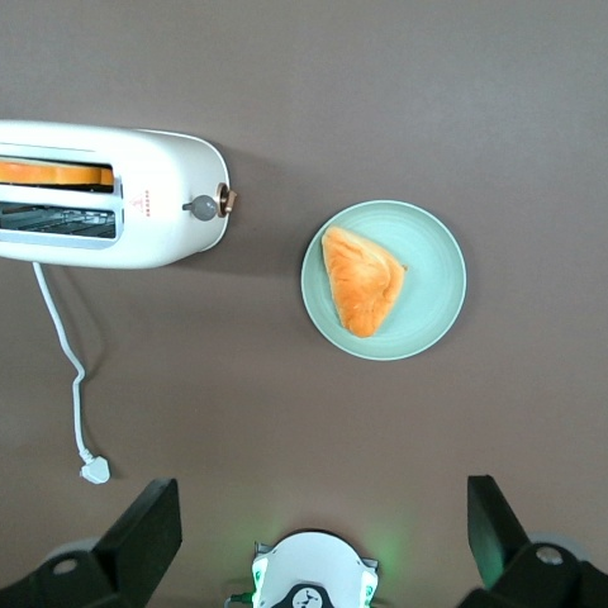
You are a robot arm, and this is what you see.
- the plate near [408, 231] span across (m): 0.200
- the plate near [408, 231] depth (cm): 59.0
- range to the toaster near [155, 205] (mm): 442
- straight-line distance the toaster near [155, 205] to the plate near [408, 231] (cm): 28.7
